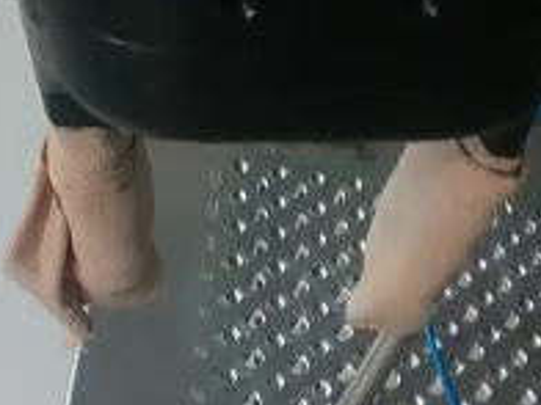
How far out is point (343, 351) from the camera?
0.368 m

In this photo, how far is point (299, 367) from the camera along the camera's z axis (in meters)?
0.362

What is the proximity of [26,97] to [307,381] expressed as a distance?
0.729ft

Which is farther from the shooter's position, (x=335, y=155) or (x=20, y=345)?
(x=335, y=155)

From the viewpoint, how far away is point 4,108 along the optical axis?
1.455ft

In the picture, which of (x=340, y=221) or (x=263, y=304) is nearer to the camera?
(x=263, y=304)

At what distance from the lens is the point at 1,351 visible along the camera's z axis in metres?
0.335

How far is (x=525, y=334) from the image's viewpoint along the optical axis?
0.396 meters

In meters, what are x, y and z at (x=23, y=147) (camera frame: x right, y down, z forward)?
(-0.128, -0.029, 0.429)

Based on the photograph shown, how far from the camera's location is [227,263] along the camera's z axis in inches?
15.25

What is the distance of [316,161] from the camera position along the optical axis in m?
0.441

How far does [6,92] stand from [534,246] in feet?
0.948

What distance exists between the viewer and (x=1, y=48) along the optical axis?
472 millimetres

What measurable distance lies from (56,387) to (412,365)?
0.154 metres

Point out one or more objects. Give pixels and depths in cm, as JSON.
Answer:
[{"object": "thin metal post", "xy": [368, 376], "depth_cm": 31.7}]

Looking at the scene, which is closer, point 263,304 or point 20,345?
point 20,345

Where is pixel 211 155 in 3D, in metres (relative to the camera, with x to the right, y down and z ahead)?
(-0.030, -0.024, 0.429)

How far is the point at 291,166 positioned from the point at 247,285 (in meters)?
0.081
